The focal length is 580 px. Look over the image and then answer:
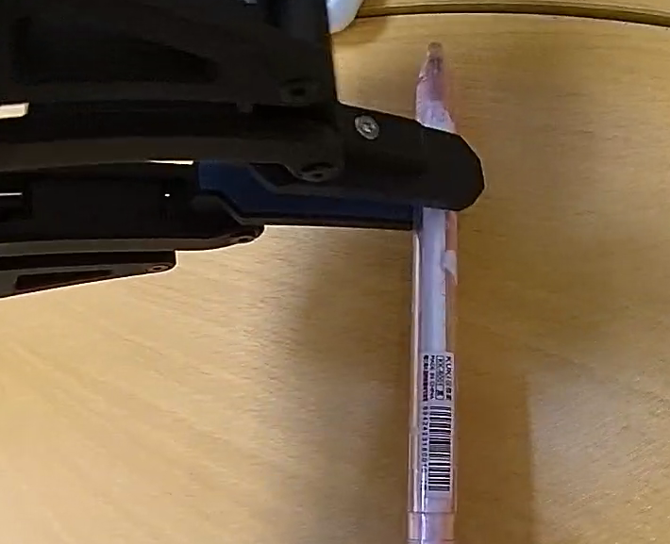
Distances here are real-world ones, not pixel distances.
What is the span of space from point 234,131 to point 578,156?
11.4 centimetres

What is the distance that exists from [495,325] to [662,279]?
2.03 inches

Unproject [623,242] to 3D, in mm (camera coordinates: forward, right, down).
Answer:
(151, 80, -11)

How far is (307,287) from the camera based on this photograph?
0.712ft

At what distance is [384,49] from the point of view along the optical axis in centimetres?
22.2

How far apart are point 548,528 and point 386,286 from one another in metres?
0.094

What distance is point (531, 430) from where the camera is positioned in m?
0.154

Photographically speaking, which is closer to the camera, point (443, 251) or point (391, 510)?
point (443, 251)

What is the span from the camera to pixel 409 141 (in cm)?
12.9

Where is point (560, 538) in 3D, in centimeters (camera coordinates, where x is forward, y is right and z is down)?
(14.1, 6.2, 7.3)

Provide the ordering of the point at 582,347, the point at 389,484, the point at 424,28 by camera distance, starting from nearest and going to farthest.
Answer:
the point at 582,347 < the point at 389,484 < the point at 424,28

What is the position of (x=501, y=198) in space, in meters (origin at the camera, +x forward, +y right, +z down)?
(0.177, 0.051, -0.024)

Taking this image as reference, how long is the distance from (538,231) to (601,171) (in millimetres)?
27

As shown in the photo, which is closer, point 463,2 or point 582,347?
point 582,347

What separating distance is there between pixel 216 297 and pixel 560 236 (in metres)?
0.145

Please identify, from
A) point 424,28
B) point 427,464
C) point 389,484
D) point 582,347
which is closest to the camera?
point 427,464

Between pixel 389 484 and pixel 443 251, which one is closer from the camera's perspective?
pixel 443 251

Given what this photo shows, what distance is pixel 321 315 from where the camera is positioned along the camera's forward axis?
21.0 centimetres

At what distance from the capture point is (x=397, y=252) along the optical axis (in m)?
0.196

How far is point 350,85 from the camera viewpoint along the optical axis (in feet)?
0.746

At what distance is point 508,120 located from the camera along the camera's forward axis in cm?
18.2

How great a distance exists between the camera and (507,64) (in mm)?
187

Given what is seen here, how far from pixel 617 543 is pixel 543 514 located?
23 millimetres
